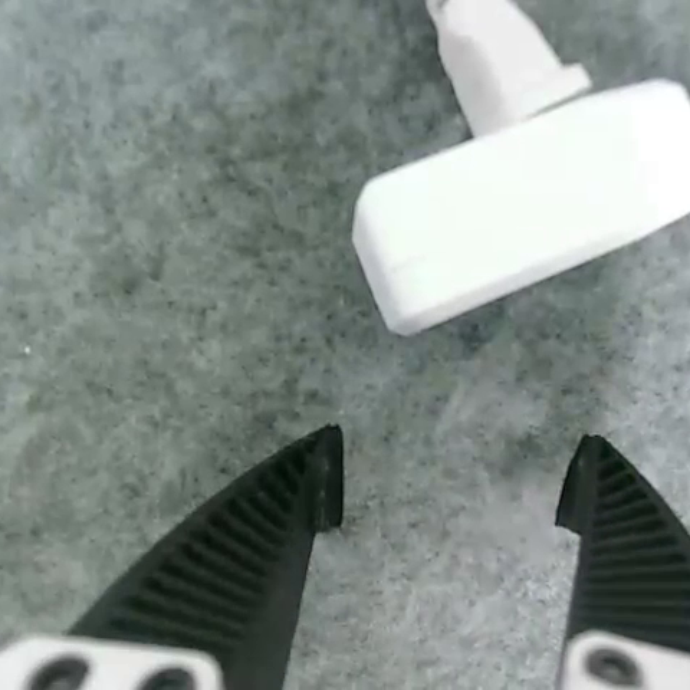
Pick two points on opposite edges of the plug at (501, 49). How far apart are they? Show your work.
Actual span ≈ 1.7 cm
Opposite edges: (445, 73), (541, 32)
Span in pixels = √((541 - 445)² + (73 - 32)²) = 104 px
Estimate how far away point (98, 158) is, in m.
0.115
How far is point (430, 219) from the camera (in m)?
0.086
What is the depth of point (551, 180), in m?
0.086
